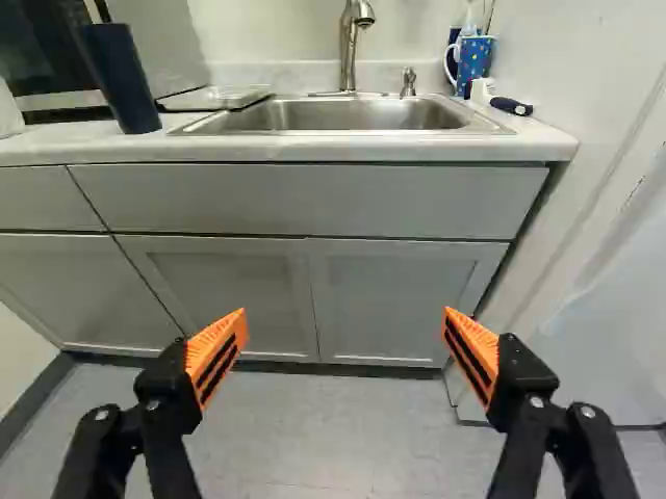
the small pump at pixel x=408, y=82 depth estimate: 72.7 cm
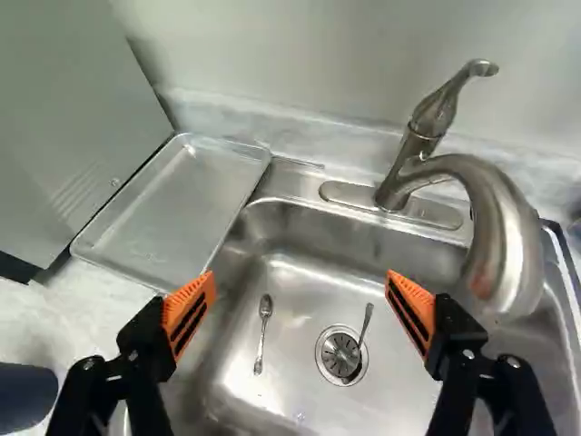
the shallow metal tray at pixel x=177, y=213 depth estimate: 38.9 cm
